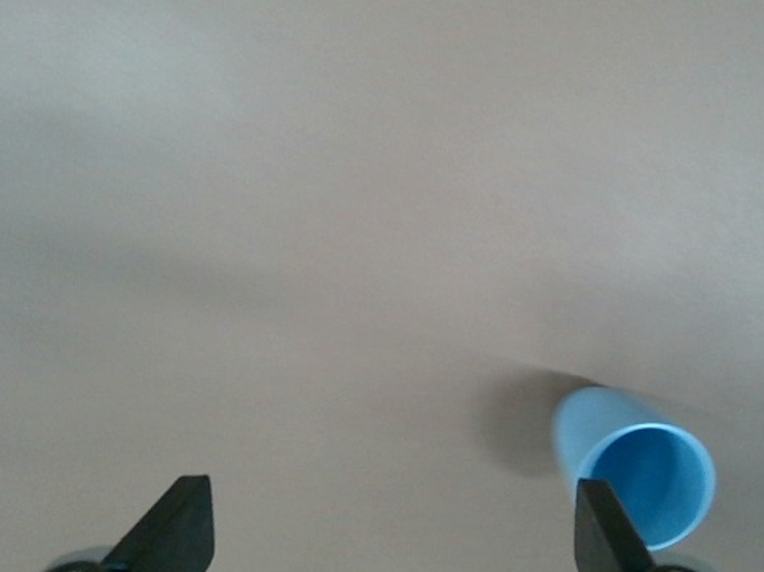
- State the distance between the gripper fingertips and the cup.
- 7.6 inches.
